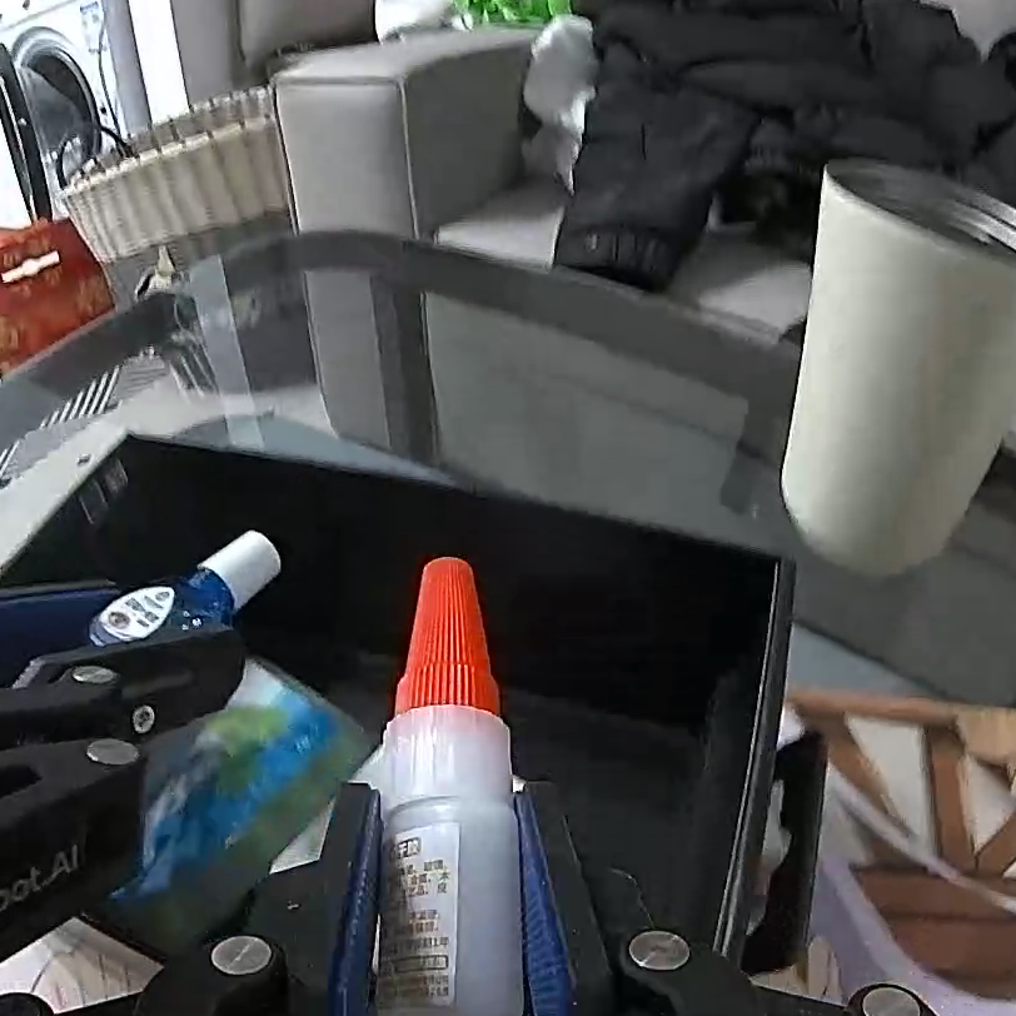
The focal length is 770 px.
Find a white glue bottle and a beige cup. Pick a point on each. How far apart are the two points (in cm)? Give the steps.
White glue bottle: pixel (453, 970), depth ≈ 10.2 cm
Beige cup: pixel (940, 293), depth ≈ 15.7 cm
Offset across the image ≈ 18.7 cm
Depth offset = 15.7 - 10.2 = 5.5 cm
Total distance = √(offset across the image² + depth offset²) = √(18.7² + 5.5²) = 19.5 cm
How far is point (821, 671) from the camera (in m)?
0.220
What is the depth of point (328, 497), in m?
0.184
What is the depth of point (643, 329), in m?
0.379
